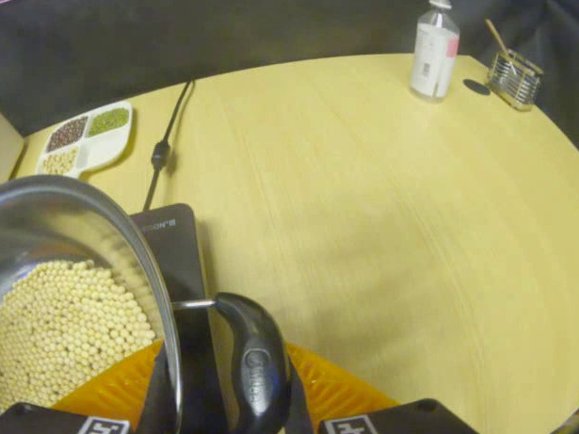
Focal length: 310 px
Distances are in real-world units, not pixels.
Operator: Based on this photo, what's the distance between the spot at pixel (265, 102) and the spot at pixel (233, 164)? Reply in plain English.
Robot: Close to 14.3 centimeters.
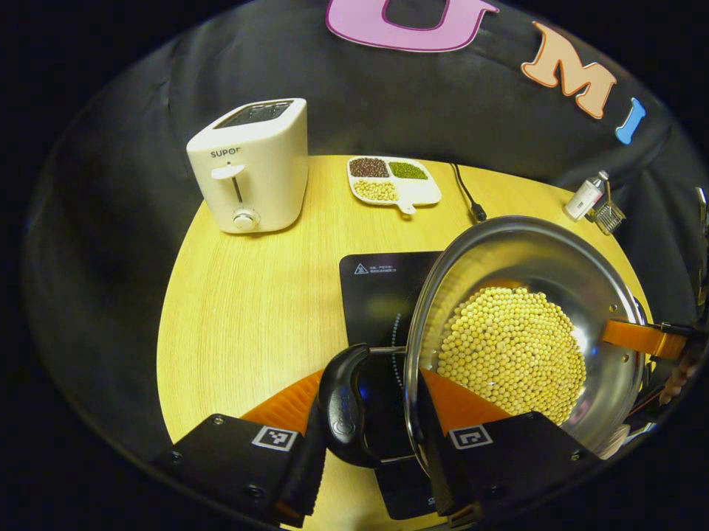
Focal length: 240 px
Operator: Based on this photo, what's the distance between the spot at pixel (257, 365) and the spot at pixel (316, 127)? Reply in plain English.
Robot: Close to 47.0 centimeters.
